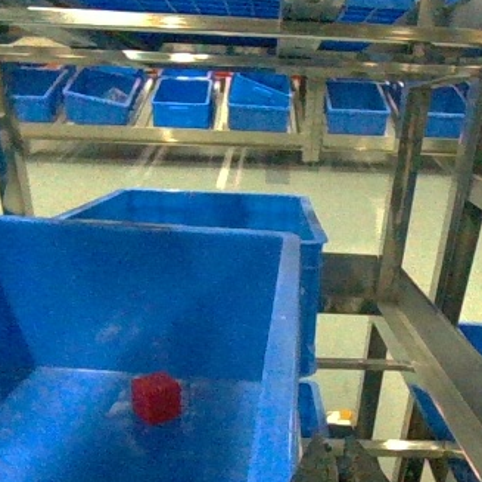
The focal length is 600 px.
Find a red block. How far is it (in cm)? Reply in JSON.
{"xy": [156, 392], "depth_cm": 56.6}
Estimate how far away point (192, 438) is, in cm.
55.3
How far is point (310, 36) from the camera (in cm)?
43.6
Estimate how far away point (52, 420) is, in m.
0.57
